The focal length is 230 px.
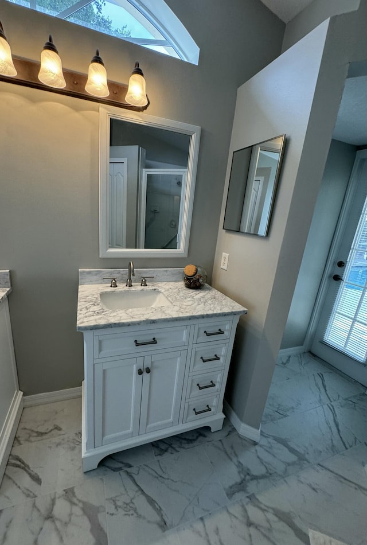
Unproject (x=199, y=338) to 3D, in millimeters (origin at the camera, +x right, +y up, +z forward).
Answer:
(95, -383, 1312)

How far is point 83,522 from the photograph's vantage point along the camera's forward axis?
104cm

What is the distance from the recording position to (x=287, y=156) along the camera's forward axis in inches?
46.1

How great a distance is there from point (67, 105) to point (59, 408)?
1.96 meters

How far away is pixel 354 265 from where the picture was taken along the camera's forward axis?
89.0 inches

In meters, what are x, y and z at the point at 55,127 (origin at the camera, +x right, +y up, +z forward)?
(-0.71, 0.81, 1.26)

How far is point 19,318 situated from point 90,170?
1055 mm

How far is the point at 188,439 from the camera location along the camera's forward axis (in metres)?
1.50

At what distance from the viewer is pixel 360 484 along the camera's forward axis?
4.39ft

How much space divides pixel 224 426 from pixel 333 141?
2.62 metres

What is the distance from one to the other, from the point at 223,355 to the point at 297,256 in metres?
0.74

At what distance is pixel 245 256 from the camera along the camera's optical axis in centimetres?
149

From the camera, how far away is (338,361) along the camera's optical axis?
239cm

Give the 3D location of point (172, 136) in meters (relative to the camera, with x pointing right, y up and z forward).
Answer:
(-0.07, 0.91, 1.50)

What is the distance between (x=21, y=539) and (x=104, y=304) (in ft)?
3.52

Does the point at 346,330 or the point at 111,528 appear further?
the point at 346,330

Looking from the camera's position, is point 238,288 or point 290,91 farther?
point 238,288

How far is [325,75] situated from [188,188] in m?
0.89

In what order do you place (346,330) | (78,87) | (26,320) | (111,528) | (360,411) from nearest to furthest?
(111,528), (78,87), (26,320), (360,411), (346,330)

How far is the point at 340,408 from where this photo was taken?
1.89m

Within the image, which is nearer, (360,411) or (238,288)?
(238,288)

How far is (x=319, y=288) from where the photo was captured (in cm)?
249

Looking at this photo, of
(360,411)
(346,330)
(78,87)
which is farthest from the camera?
(346,330)
